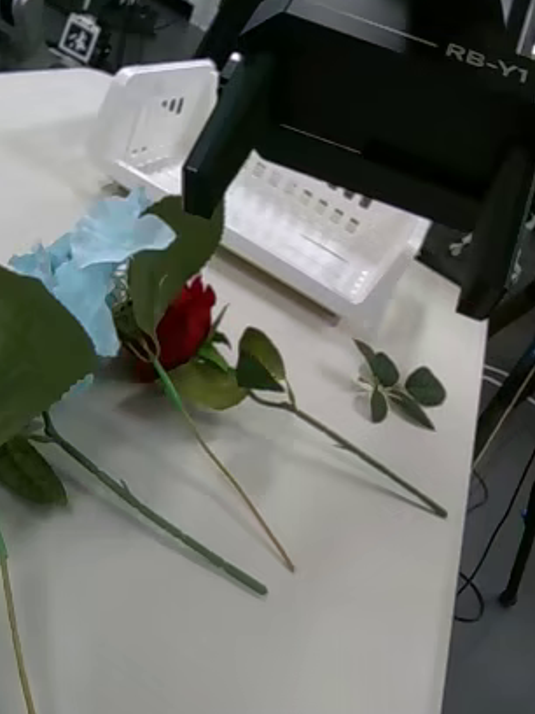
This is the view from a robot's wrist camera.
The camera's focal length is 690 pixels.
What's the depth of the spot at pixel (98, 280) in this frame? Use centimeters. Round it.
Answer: 41 cm.
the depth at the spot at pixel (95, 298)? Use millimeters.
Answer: 409 mm.
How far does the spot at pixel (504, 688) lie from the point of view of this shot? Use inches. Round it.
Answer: 61 in.
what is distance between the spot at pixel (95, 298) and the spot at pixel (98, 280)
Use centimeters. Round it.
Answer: 1 cm.
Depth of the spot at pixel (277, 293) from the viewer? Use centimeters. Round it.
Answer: 76 cm.
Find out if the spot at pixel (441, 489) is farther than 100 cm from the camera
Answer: No.
